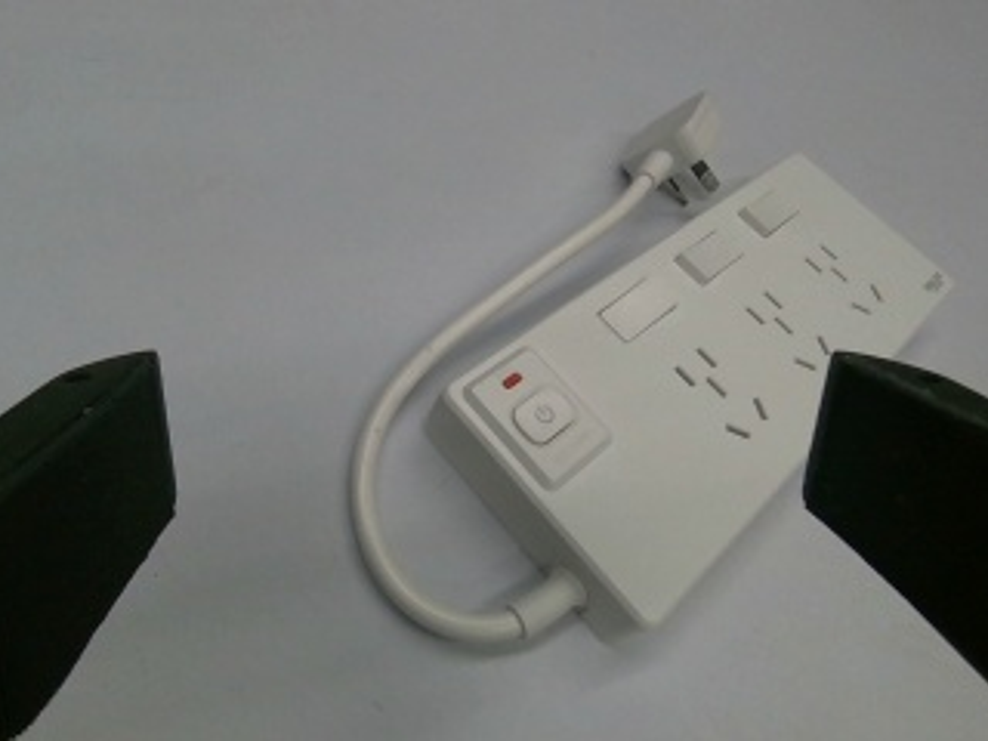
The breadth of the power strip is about 8.4 centimetres.
